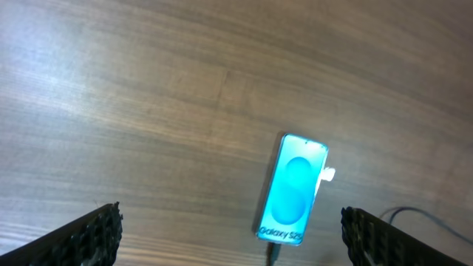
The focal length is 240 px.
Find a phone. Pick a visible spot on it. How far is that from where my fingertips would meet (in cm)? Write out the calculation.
Where the fingertips would meet: pixel (234, 218), depth ≈ 9.5 cm
Phone: pixel (303, 154), depth ≈ 32.6 cm
Ahead = object depth - fingertip depth = 32.6 - 9.5 = 23.1 cm
Right of the fingertips ≈ 9.1 cm
Down from the fingertips ≈ -0.6 cm
Total distance = √(ahead² + right² + down²) = √(23.1² + 9.1² + (-0.6)²) = 24.8 cm
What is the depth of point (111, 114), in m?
0.269
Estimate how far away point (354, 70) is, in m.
0.351
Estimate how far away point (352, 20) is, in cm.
34.6
